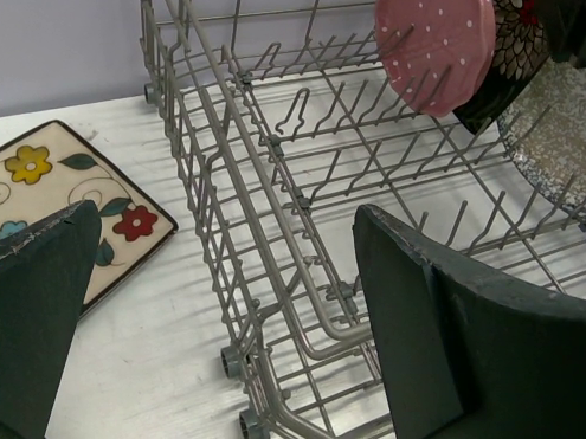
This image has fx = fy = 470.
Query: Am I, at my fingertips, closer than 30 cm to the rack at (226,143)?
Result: Yes.
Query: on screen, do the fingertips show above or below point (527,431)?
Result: Above.
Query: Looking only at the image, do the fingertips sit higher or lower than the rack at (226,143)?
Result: Lower.
